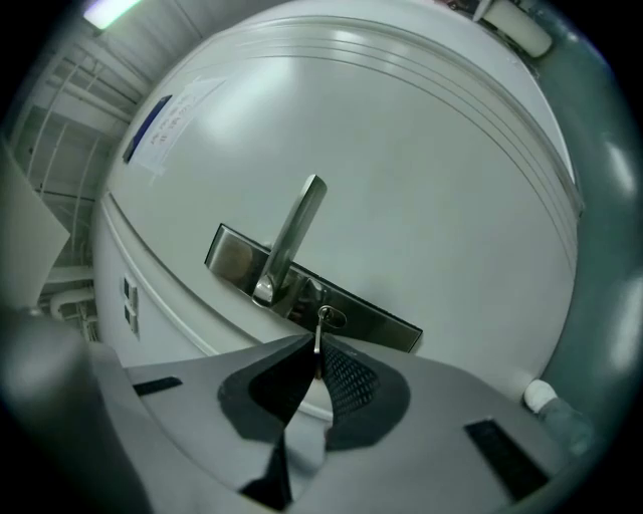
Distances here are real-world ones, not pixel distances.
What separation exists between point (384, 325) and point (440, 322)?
0.310ft

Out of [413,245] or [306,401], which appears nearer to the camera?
[413,245]

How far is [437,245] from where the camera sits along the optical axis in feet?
0.584

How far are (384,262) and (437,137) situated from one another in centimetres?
23.8

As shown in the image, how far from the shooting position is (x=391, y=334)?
175 millimetres

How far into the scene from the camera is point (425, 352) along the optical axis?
7.12 inches

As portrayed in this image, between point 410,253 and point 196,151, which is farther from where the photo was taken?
point 196,151

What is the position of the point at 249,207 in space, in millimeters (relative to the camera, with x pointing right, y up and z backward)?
(-101, 75, -197)

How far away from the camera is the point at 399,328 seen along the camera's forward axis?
17.5cm

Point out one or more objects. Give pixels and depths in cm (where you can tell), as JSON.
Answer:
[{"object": "keyhole", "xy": [329, 317], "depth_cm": 18.0}, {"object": "small metal key", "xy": [319, 337]}, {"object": "handle", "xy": [296, 232], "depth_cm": 12.4}]

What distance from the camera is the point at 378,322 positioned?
17.6cm

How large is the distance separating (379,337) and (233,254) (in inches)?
8.74

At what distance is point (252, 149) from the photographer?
19.6 centimetres

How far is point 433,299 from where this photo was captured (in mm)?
179

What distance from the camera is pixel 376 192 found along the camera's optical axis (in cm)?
18.3

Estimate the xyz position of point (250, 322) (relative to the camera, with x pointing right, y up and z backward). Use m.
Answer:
(-0.101, -0.090, -0.199)

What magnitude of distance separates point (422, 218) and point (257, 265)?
0.746ft
